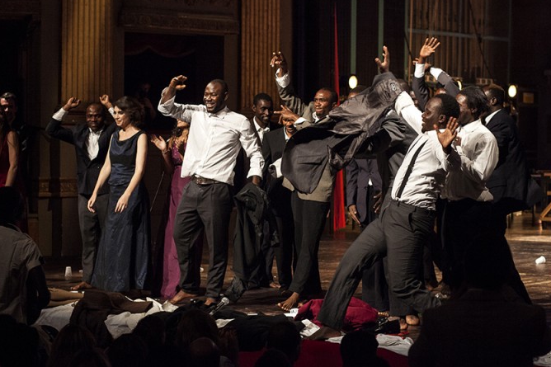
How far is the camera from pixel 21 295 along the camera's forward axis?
5584mm

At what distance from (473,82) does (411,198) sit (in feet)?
37.6

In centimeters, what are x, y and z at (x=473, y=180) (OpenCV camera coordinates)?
(125, -2, 679)

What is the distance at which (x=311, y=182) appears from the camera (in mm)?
7237

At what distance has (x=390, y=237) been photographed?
21.3 feet

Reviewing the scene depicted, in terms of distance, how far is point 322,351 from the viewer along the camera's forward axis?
6.35 meters

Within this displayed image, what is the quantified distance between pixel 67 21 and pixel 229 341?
7.42 metres

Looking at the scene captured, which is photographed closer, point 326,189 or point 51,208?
point 326,189

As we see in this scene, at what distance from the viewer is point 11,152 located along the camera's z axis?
9.35 meters

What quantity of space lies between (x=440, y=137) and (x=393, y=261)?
0.88m

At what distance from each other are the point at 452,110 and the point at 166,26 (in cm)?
633

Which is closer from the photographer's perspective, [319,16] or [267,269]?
[267,269]

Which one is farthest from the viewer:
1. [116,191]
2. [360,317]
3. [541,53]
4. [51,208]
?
[541,53]

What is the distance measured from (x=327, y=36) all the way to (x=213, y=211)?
20.5 feet

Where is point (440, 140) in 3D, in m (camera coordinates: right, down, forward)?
(0.92, -0.24, 6.05)

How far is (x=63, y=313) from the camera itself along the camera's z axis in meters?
7.52

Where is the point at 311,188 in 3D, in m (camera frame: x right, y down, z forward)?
(0.24, 0.03, 7.24)

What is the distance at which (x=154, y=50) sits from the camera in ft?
42.1

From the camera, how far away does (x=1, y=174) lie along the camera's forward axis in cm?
942

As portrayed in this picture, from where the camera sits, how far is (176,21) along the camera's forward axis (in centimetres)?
1220

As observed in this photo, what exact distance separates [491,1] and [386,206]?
12.0 metres

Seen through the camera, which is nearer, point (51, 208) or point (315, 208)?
point (315, 208)

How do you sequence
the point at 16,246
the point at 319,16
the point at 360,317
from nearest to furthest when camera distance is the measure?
the point at 16,246, the point at 360,317, the point at 319,16
